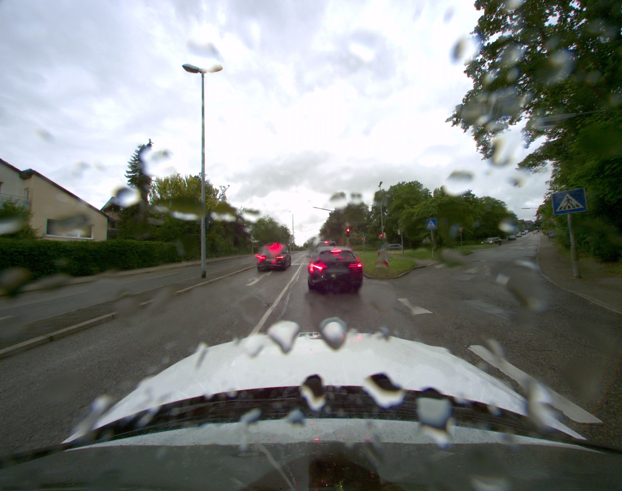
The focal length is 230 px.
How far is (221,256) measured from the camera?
36032 millimetres

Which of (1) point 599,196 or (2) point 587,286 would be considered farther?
(1) point 599,196

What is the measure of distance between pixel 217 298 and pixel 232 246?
36023 mm

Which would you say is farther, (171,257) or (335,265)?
(171,257)

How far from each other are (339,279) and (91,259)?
1686 centimetres

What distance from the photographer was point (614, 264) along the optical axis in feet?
29.5

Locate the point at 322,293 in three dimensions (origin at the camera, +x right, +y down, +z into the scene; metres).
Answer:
(0.23, 1.55, 7.32)

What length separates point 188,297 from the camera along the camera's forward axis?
721cm

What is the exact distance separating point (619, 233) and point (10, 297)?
23.5 m

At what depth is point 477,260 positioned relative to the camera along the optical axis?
16.8 meters

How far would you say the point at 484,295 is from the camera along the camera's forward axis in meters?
6.39

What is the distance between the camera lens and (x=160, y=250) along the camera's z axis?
21669 mm

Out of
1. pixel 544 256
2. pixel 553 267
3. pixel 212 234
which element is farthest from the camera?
pixel 212 234

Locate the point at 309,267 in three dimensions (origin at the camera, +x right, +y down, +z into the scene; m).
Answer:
(-0.17, 0.73, 7.40)

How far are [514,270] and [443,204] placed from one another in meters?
11.1

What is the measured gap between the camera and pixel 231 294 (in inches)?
300

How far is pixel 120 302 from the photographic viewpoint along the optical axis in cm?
626

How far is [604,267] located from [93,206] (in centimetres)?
3645

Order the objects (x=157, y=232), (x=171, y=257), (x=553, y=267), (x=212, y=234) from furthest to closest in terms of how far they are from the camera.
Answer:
(x=212, y=234) > (x=157, y=232) > (x=171, y=257) > (x=553, y=267)

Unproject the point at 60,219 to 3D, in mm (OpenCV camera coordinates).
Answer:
(-22944, -2188, 20972)

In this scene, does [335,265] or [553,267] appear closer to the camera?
[335,265]

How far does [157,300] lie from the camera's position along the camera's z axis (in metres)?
6.72

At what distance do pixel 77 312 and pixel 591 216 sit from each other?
1650 centimetres
